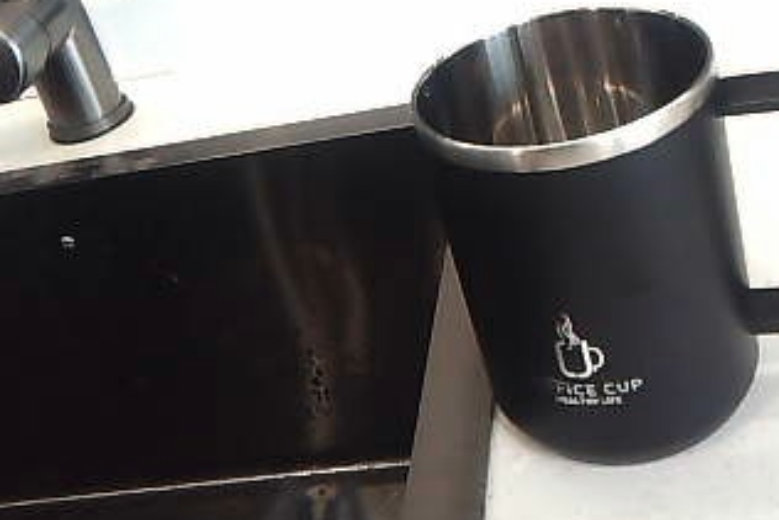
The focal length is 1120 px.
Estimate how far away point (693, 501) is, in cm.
30.4
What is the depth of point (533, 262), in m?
0.287
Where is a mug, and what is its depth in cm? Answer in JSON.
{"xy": [610, 230], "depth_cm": 27.9}
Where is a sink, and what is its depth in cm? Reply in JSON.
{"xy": [48, 351], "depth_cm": 60.3}
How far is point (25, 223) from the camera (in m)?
0.570
